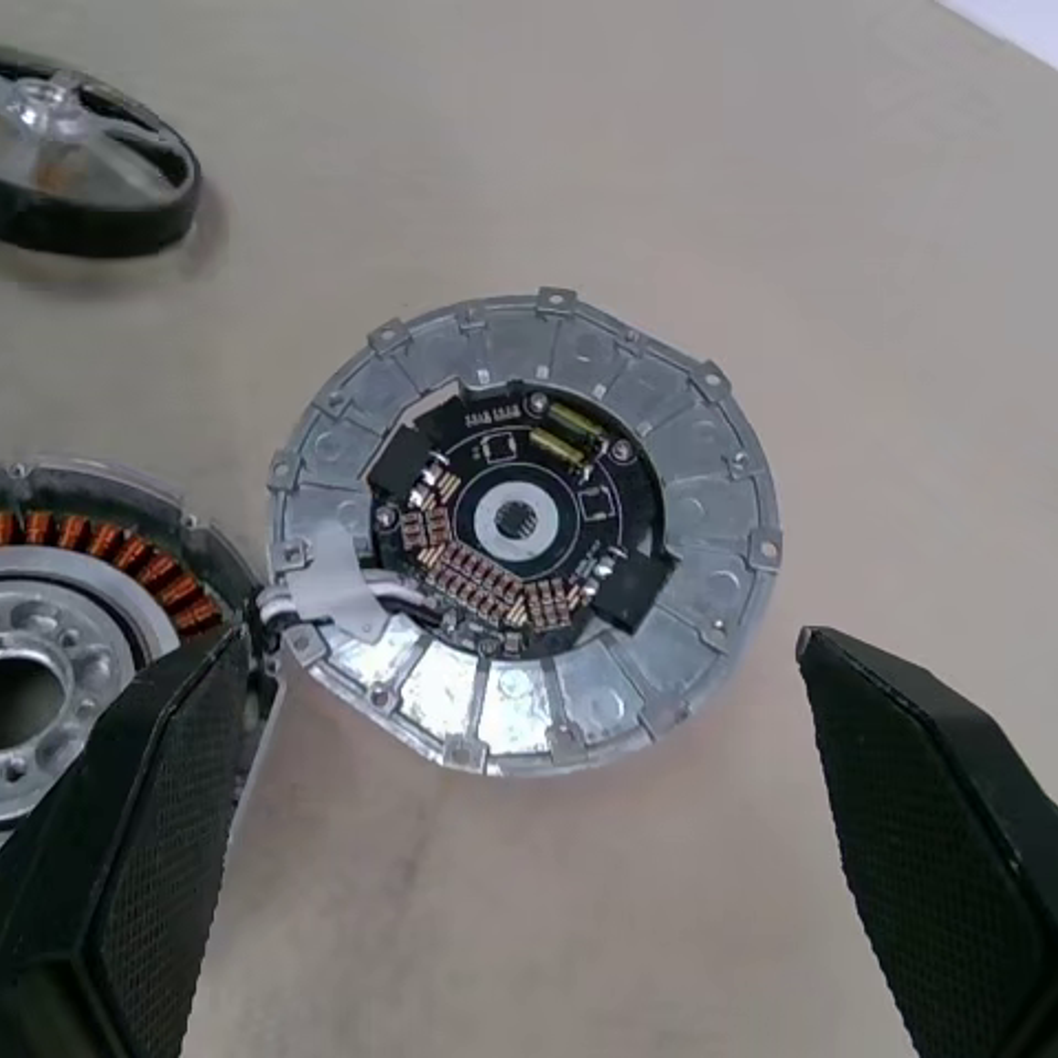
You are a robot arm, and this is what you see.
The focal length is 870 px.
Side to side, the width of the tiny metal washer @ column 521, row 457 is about 3.5 inches.
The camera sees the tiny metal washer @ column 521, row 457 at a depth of 6.5 inches.
